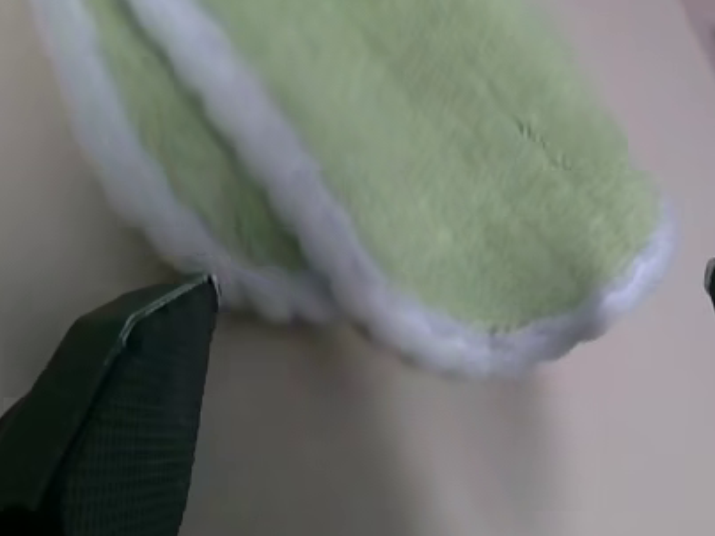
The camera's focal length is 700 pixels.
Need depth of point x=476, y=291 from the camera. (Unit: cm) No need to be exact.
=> 14
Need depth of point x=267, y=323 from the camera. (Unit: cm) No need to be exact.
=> 11
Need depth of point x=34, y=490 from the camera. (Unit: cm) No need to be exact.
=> 6
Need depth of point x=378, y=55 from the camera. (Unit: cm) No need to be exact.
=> 14
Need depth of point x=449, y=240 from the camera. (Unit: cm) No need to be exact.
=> 14
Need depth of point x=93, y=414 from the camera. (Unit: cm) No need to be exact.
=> 6
